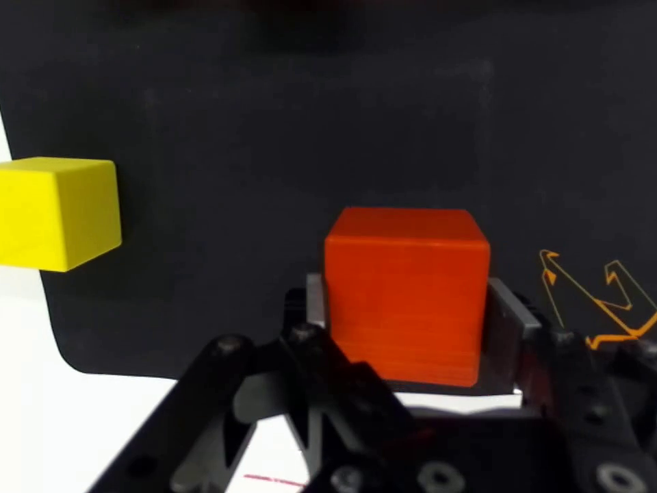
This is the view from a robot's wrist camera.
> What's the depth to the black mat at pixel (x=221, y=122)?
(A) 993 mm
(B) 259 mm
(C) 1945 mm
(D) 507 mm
B
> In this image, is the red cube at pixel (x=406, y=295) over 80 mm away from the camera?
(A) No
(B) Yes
B
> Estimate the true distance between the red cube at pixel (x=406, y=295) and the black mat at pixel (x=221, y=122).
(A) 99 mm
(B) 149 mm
B
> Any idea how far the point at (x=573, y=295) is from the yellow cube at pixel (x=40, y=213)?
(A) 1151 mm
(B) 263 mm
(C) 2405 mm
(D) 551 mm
B
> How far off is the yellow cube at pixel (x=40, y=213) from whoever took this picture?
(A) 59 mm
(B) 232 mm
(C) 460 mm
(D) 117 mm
B
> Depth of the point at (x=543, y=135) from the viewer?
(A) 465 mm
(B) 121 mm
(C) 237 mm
C
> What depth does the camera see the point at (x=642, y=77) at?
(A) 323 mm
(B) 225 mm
B
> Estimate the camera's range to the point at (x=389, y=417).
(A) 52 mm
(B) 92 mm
B
